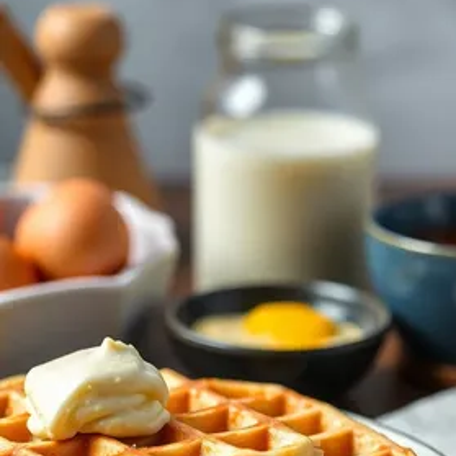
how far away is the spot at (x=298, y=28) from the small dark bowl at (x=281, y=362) 0.236 m
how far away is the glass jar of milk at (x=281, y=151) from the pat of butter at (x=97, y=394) 0.351 m
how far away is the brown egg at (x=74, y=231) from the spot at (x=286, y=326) 0.102 m
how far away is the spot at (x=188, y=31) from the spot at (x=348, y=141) 0.392 m
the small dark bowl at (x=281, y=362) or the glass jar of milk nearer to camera the small dark bowl
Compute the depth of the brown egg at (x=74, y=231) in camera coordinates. 0.989 m
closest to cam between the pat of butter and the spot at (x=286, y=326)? the pat of butter
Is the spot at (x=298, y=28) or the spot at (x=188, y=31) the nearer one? the spot at (x=298, y=28)
